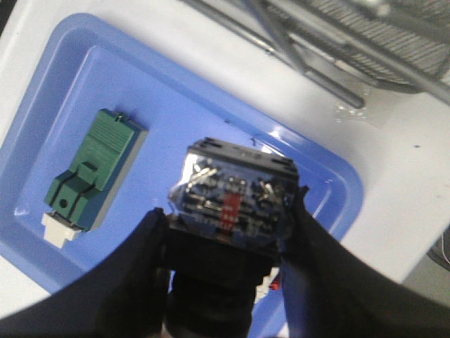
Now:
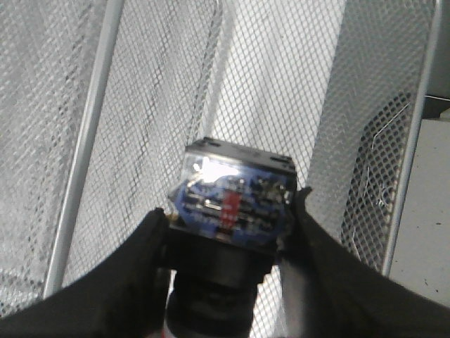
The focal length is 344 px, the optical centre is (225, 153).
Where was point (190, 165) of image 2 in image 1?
moved
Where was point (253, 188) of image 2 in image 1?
moved
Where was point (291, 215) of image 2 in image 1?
on the gripper
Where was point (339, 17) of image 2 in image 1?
out of view
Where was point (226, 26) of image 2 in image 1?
out of view
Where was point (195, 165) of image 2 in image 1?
moved
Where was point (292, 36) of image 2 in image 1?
out of view
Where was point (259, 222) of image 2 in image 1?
moved
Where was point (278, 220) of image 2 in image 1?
on the gripper
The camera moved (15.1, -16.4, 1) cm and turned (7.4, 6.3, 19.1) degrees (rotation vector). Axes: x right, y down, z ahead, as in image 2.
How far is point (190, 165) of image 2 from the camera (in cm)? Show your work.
Match in image 1: it moved, so can't triangulate
Depth by eye ≈ 10.8 cm
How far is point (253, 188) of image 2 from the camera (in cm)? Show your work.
Match in image 1: it moved, so can't triangulate
Depth by eye ≈ 10.5 cm
